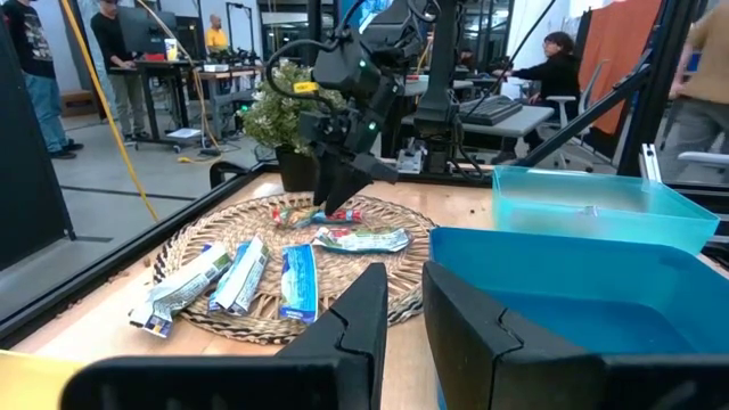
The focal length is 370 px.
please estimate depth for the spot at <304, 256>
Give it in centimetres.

It's roughly 39.4 centimetres from the lens.

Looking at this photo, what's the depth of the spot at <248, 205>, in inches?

Roughly 23.7 inches.

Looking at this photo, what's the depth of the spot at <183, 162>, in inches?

Close to 145.3 inches.

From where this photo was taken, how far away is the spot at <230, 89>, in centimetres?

Estimated at 443.7 centimetres.

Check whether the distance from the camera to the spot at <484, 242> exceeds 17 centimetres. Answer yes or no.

yes

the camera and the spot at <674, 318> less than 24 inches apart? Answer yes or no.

yes

